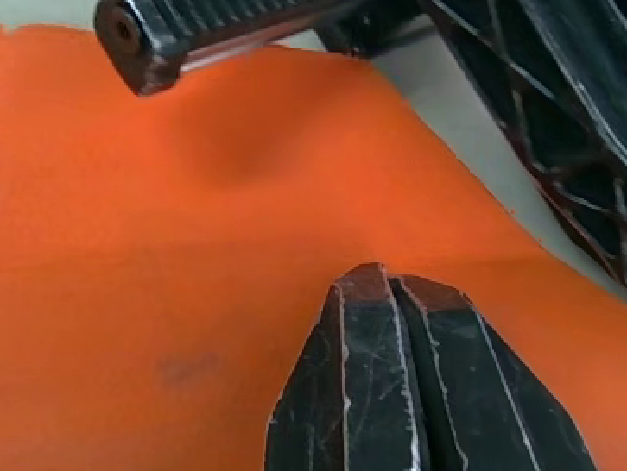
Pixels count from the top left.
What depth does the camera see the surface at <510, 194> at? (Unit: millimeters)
121 millimeters.
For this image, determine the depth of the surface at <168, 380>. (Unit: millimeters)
94 millimeters.
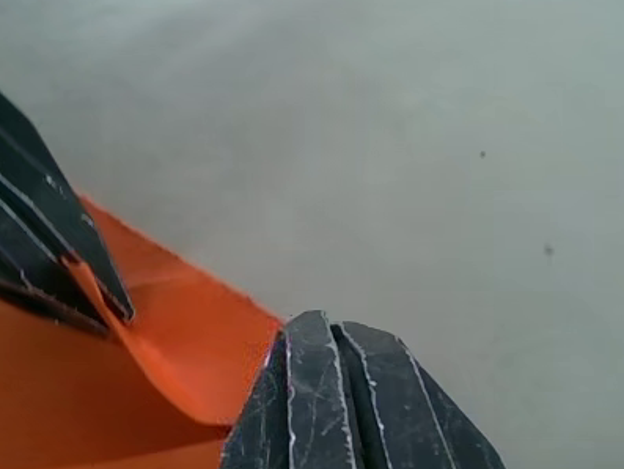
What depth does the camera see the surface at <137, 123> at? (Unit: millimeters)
156 millimeters.
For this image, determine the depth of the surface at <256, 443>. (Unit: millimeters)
66 millimeters.
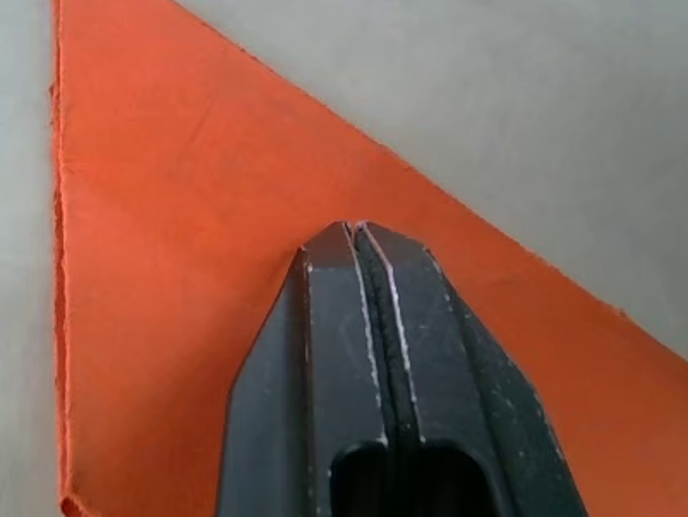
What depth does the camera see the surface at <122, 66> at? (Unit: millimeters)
104 millimeters.
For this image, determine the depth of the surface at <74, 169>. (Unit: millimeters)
94 millimeters.
